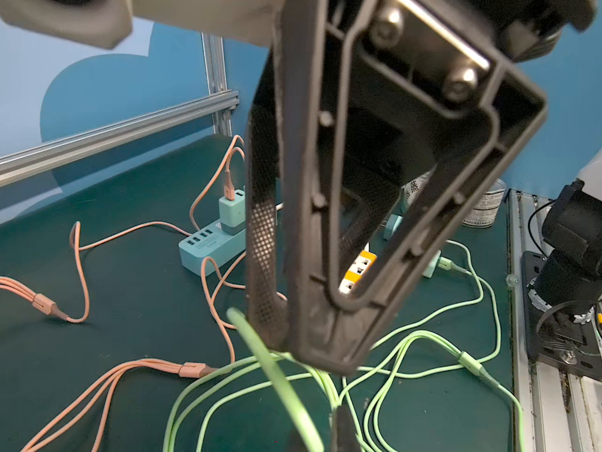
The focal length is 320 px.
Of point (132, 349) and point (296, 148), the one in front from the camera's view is point (296, 148).
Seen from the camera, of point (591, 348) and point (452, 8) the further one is point (591, 348).
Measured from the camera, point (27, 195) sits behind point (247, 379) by 21.0 cm.
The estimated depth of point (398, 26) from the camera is 6.9 cm.
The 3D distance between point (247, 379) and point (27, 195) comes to 46.1 cm.
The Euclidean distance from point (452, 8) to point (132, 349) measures 36.2 cm.
